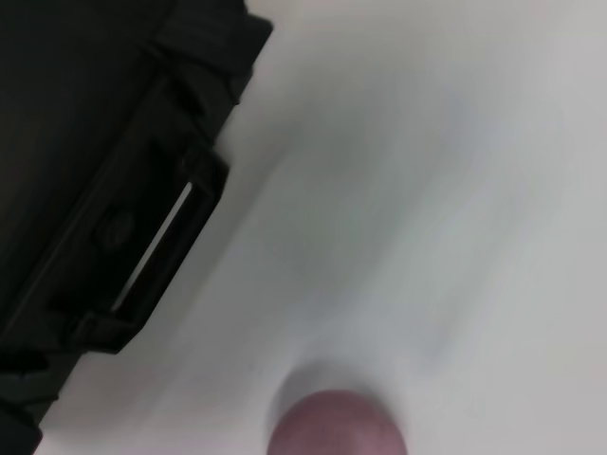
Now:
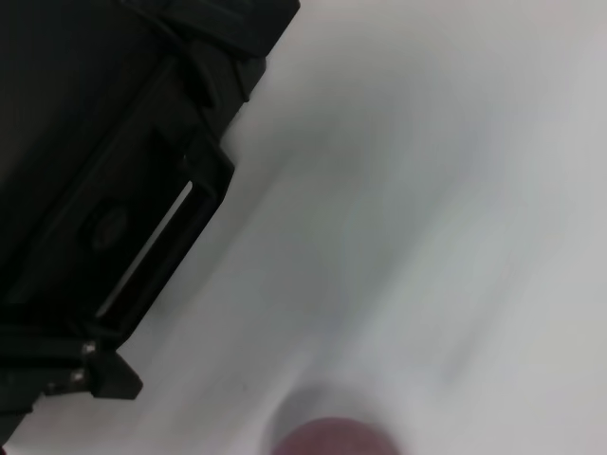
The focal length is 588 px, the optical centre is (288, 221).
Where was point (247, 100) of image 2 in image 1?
[237, 103]
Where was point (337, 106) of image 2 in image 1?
[321, 103]
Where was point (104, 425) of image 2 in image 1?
[126, 407]
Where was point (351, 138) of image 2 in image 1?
[336, 133]
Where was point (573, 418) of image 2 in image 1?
[552, 378]
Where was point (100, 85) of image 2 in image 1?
[101, 106]
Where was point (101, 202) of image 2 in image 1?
[110, 208]
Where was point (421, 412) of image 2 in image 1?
[413, 380]
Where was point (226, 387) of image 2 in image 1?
[234, 367]
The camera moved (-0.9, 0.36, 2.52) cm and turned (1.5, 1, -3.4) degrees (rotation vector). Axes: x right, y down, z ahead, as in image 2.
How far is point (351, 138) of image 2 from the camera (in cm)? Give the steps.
Match in image 1: (336, 133)
Lens distortion: small
With the camera's turn undone = (336, 133) rotated by (-1.5, -1, 3.4) degrees = (330, 151)
Disparity in x = 330 - 351 = -21 px
Pixels from centre = 330 - 288 = 42 px
Depth = (focal length * move right - pixels from centre * move ahead) / disparity = (588 * (-0.9) - 42 * 2.52) / (-21) = (-529.2 - 105.84) / (-21) = -635.04 / (-21) = 30.2 cm
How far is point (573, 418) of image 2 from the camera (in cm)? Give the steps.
Match in image 1: (552, 378)
Lens distortion: small
With the camera's turn undone = (552, 378) rotated by (-1.5, -1, 3.4) degrees = (532, 408)
Disparity in x = 532 - 573 = -41 px
Pixels from centre = 532 - 288 = 244 px
Depth = (focal length * move right - pixels from centre * move ahead) / disparity = (588 * (-0.9) - 244 * 2.52) / (-41) = (-529.2 - 614.88) / (-41) = -1144.08 / (-41) = 27.9 cm
